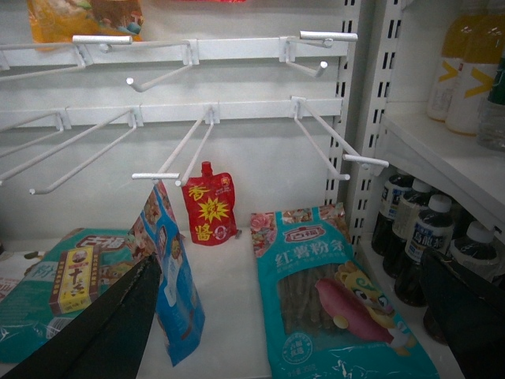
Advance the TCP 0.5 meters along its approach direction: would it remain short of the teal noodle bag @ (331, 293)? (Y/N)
N
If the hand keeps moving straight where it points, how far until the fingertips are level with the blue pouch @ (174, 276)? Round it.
About 0.22 meters
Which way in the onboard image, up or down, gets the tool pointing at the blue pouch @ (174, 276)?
Down
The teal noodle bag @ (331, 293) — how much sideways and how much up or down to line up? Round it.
Right by 0.10 meters / down by 0.29 meters
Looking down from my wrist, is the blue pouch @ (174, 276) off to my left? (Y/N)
Y
